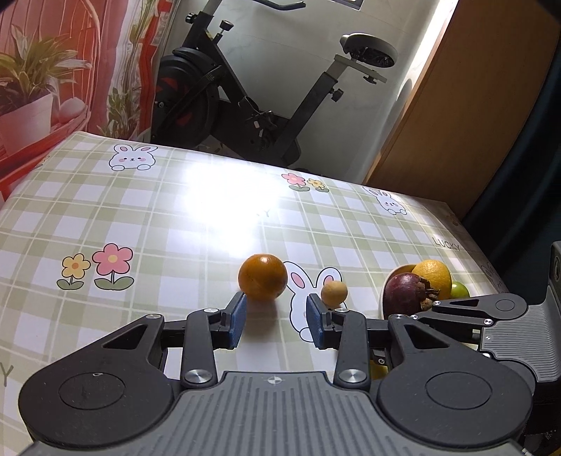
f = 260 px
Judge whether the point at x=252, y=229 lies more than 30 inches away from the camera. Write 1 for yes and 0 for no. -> 0
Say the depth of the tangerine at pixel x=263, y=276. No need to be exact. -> 0.21 metres.
